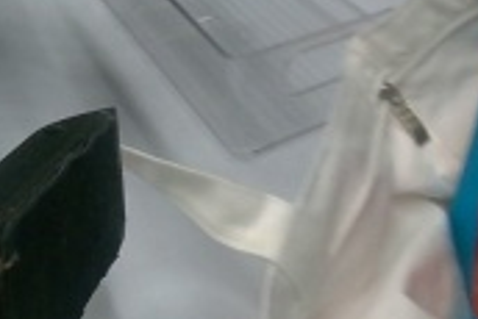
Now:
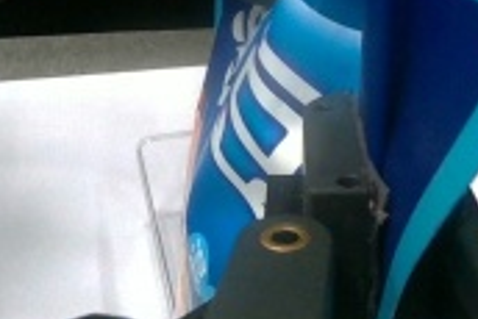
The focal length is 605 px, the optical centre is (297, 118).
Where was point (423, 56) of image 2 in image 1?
on the gripper
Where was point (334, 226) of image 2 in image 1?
on the gripper
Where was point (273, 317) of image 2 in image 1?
on the gripper
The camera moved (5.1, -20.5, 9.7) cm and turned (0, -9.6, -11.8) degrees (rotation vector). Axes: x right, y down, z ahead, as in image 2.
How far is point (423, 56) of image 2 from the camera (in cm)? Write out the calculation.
In image 1: it moves with the camera, so can't triangulate
Depth by eye ≈ 6.8 cm
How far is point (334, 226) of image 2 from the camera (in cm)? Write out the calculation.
In image 1: it moves with the camera, so can't triangulate
Depth by eye ≈ 7.9 cm
